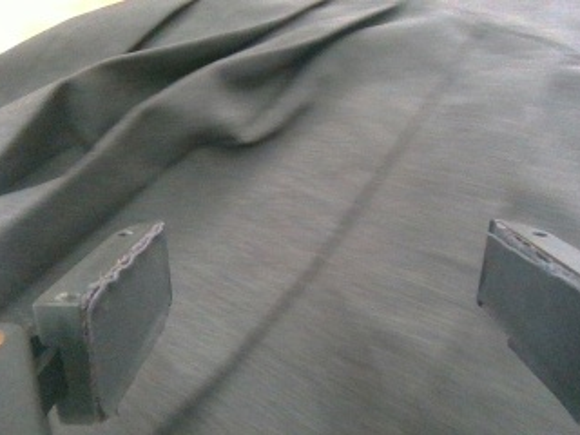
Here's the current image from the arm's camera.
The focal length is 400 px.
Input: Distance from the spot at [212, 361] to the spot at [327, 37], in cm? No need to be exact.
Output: About 21 cm.
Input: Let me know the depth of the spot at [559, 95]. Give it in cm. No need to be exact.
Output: About 22 cm.
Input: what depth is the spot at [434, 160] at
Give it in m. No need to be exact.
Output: About 0.20 m.
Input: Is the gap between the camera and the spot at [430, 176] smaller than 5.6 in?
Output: No.
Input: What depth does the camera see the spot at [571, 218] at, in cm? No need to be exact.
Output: About 18 cm.
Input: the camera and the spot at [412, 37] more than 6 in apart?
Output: Yes.
